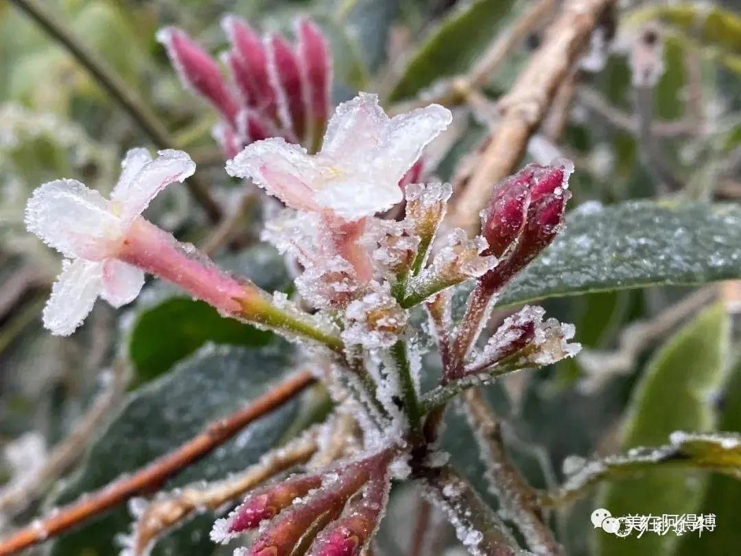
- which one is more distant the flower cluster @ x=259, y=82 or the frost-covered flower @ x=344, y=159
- Farther: the flower cluster
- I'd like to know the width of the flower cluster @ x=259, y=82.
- 0.015m wide.
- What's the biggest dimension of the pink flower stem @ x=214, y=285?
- About 0.014m.
